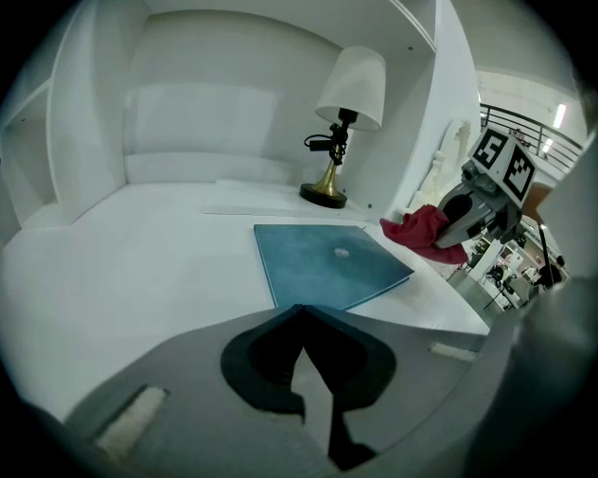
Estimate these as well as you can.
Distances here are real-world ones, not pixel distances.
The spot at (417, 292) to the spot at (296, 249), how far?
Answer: Estimated: 181 mm.
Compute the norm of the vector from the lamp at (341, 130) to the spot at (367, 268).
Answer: Roughly 310 mm in a straight line.
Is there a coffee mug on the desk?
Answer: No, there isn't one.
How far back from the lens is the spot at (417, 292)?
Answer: The camera is 160 mm from the spot at (417, 292).
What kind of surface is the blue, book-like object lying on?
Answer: A white desktop.
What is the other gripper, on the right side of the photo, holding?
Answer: It is holding a dark red cloth.
